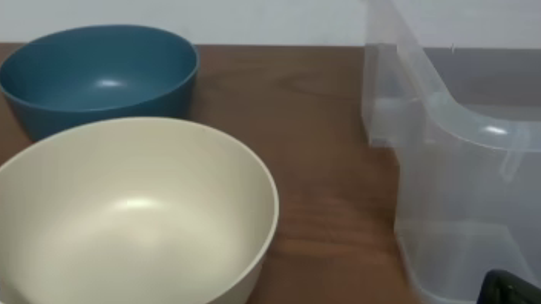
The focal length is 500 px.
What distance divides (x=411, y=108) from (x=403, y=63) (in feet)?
0.087

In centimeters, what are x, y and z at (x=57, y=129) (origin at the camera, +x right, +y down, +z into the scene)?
(-15.1, -1.6, 34.1)

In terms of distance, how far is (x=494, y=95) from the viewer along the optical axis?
498 millimetres

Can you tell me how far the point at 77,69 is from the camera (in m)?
0.456

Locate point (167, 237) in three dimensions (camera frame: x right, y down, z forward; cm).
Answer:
(-6.7, 5.5, 32.1)

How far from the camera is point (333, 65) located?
0.559 meters

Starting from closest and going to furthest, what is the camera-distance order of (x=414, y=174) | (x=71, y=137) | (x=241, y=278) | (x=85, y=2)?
(x=241, y=278) < (x=414, y=174) < (x=71, y=137) < (x=85, y=2)

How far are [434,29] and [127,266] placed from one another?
1.091 feet

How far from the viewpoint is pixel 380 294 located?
305 mm

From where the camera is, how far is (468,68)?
1.577 feet

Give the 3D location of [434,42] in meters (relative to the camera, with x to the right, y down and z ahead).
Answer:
(0.149, -0.101, 0.463)

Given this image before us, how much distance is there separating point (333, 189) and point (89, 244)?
17.9 cm

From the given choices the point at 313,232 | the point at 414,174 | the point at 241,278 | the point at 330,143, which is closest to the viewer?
the point at 241,278

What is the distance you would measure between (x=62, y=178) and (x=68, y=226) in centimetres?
3.1

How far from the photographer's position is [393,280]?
0.315m

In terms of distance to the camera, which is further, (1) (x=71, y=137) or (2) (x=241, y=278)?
(1) (x=71, y=137)

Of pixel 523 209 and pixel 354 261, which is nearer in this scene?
pixel 523 209

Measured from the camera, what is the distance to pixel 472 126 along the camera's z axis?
217 millimetres

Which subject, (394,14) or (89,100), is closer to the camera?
(394,14)

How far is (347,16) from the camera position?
0.580m

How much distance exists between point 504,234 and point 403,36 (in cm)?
11.7

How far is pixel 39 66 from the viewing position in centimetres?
42.5

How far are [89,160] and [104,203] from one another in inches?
1.22
